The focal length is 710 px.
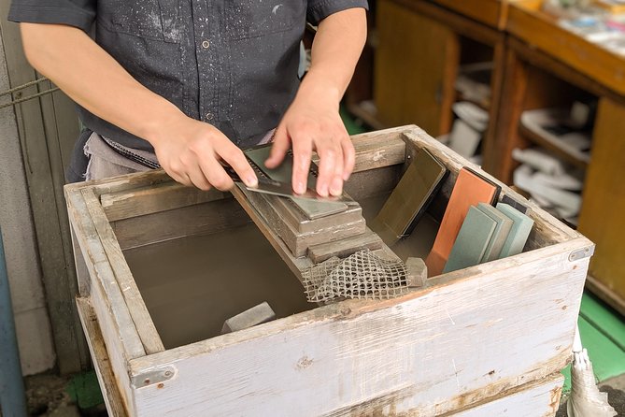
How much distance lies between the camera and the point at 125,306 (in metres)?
0.86

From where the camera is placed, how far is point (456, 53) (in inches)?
112

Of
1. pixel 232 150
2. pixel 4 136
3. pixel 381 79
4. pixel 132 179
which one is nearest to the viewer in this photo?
pixel 232 150

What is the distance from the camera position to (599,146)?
2.20 m

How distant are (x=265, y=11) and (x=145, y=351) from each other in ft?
2.20

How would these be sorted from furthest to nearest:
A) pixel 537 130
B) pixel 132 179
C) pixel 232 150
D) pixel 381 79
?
pixel 381 79, pixel 537 130, pixel 132 179, pixel 232 150

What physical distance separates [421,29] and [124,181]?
2.08 metres

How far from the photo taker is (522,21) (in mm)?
2387

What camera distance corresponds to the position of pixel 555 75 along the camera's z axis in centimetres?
253

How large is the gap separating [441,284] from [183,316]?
1.28 feet

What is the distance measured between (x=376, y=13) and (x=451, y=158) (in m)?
2.36

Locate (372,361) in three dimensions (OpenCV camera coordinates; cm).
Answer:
(8, 19, 90)

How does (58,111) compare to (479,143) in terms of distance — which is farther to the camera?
(479,143)

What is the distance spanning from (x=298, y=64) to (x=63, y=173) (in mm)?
677

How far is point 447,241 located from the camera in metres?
1.10

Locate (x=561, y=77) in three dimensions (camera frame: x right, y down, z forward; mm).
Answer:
(821, -434, 2348)

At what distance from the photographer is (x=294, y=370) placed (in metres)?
0.84

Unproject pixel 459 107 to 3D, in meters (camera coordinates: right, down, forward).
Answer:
(0.59, -0.41, 2.87)

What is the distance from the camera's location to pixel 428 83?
3016 millimetres

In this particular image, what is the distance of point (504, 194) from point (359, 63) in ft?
8.48

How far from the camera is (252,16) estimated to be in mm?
1211

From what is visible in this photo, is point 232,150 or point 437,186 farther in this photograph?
point 437,186

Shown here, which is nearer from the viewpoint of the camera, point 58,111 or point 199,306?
point 199,306
